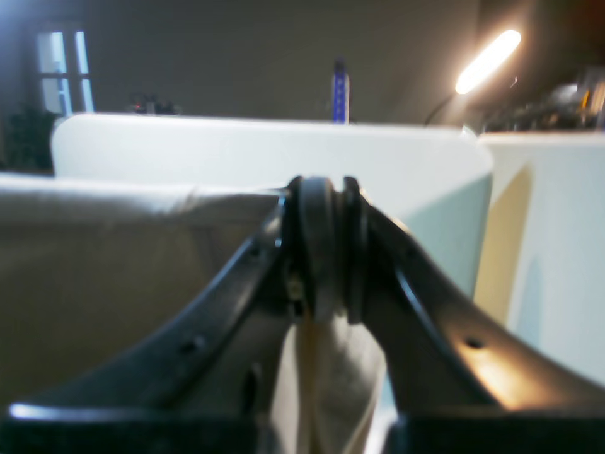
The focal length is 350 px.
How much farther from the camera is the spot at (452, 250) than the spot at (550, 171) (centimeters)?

12.9

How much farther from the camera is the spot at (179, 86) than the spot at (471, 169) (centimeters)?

183.9

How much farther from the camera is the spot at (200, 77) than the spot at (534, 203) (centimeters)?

186.8

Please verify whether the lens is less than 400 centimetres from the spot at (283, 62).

Yes

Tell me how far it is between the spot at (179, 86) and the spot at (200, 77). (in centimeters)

15.9

